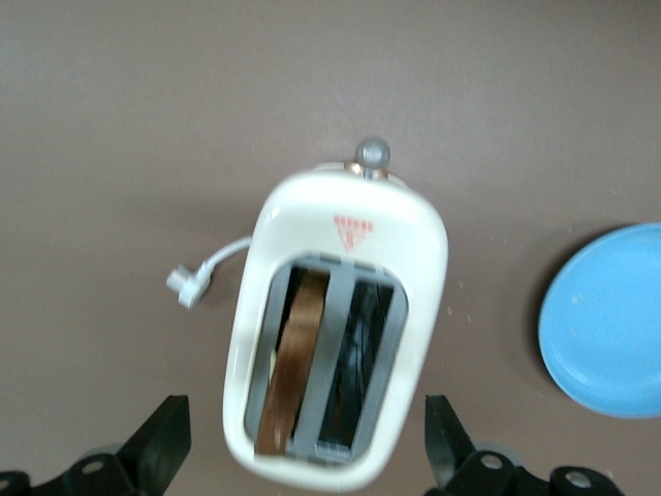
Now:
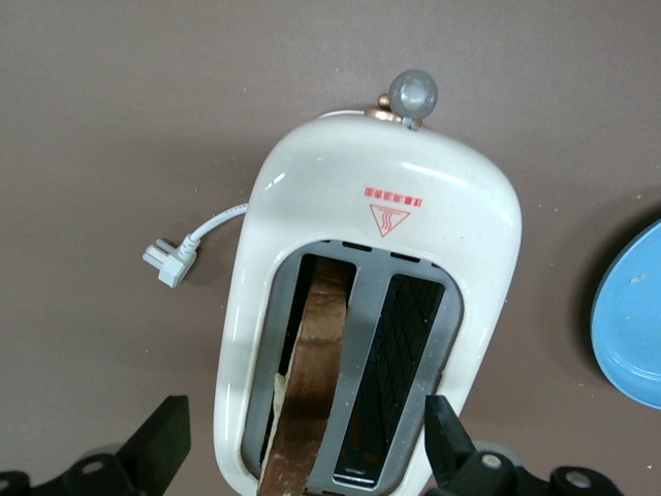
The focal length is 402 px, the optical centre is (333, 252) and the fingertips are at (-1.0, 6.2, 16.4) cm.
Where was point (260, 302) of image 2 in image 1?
[261, 302]
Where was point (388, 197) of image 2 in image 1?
[350, 223]
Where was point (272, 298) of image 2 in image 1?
[269, 299]
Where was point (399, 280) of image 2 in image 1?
[362, 285]
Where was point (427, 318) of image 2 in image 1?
[383, 315]
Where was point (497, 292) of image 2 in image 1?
[432, 294]
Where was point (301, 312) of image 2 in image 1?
[290, 310]
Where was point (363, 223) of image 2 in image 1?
[333, 243]
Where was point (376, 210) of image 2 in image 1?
[342, 233]
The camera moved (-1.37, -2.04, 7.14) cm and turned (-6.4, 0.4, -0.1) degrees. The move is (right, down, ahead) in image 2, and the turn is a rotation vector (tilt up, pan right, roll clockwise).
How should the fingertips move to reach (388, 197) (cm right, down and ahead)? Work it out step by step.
Same point in image 1: (350, 223)
Lens distortion: small
Corrected for the turn = (350, 223) rotated by (6.4, -0.4, 0.1) degrees = (348, 177)
Shift in x = 348 - 388 = -40 px
Pixels from centre = 348 - 333 = 15 px
Depth = (focal length · move right - pixels from centre · move ahead) / shift = (402 · (-1.37) - 15 · 7.14) / (-40) = (-550.74 - 107.1) / (-40) = -657.84 / (-40) = 16.4 cm
Right of the camera = (x - centre x) · depth / focal length = (388 - 333) · 16.4 / 402 = 2.2 cm
Down from the camera = (y - centre y) · depth / focal length = (197 - 252) · 16.4 / 402 = -2.2 cm
From the fingertips = (right, down, depth) - fingertips = (2.2, -2.2, 16.4) - (-1.0, 6.2, 16.4) = (3.2, -8.4, 0.0) cm
Would the fingertips close on that exact spot? no
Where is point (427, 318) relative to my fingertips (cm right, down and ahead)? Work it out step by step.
Same point in image 1: (383, 315)
Lens distortion: small
Corrected for the turn = (383, 315) rotated by (6.4, -0.4, 0.1) degrees = (380, 270)
Shift in y = 270 - 318 = -48 px
Pixels from centre = 270 - 252 = 18 px
Depth = (focal length · move down - pixels from centre · move ahead) / shift = (402 · (-2.04) - 18 · 7.14) / (-48) = (-820.08 - 128.52) / (-48) = -948.6 / (-48) = 19.8 cm
Right of the camera = (x - centre x) · depth / focal length = (427 - 333) · 19.8 / 402 = 4.6 cm
Down from the camera = (y - centre y) · depth / focal length = (318 - 252) · 19.8 / 402 = 3.3 cm
From the fingertips = (right, down, depth) - fingertips = (4.6, 3.3, 19.8) - (-1.0, 6.2, 16.4) = (5.6, -2.9, 3.4) cm
Would the fingertips close on that exact spot? no
